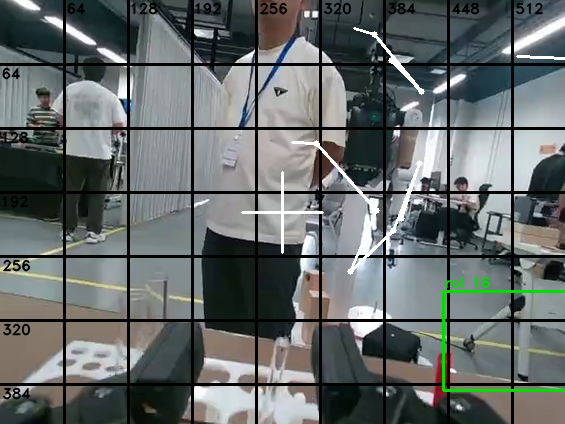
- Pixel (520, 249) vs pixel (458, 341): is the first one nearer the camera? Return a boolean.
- true
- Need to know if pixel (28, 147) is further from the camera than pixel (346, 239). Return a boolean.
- true
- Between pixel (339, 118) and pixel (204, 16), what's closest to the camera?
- pixel (339, 118)
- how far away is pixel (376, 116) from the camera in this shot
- 1.85 m
